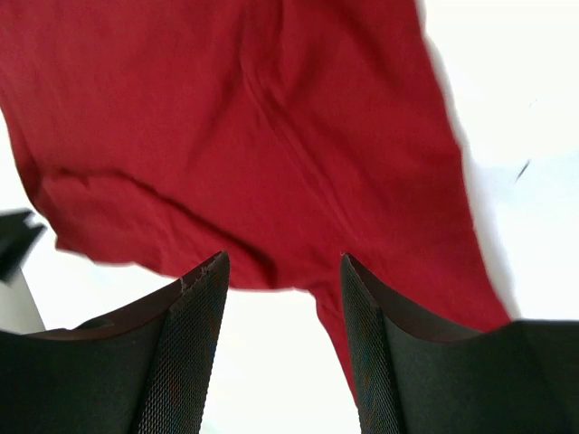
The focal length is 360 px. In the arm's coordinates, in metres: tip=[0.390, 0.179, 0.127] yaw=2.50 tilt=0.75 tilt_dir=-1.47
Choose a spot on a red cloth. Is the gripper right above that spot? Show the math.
Red cloth: pixel (276, 133)
Going straight down, the gripper lands at: (377, 196)
Error right in the picture ≈ -0.077 m
Error up in the picture ≈ 0.036 m
Picture right, in the arm's axes = (cos(yaw), sin(yaw)) = (cos(2.50), sin(2.50)) = (-0.801, 0.598)
Picture up, in the arm's axes = (-sin(yaw), cos(yaw)) = (-0.598, -0.801)
Move = error right × picture right + error up × picture up = -0.077 × (-0.801, 0.598) + 0.036 × (-0.598, -0.801) = (0.040, -0.075) m
New position = tip + move = (0.390, 0.179) + (0.040, -0.075) = (0.430, 0.104) m
Length of the move = √(0.040² + (-0.075)²) = 0.085 m
Lined up (within 0.02 m)? 0.085 ≥ 0.02, so no
